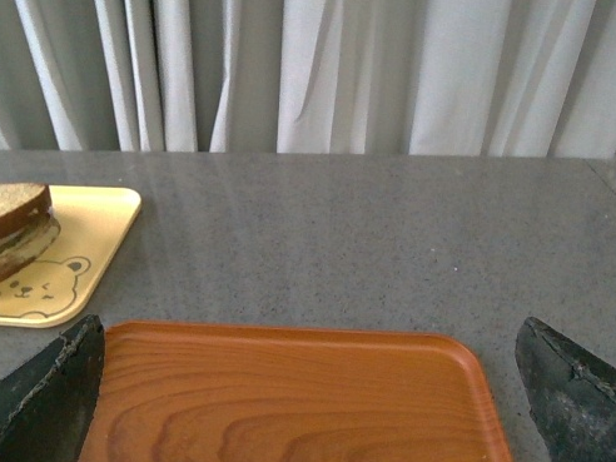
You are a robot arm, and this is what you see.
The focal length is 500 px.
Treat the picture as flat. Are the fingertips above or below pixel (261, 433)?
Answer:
Above
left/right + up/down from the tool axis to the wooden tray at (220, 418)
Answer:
Left 43 mm, down 228 mm
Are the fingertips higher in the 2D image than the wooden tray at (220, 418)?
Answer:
Yes
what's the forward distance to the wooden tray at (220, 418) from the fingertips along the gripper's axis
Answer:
157 mm
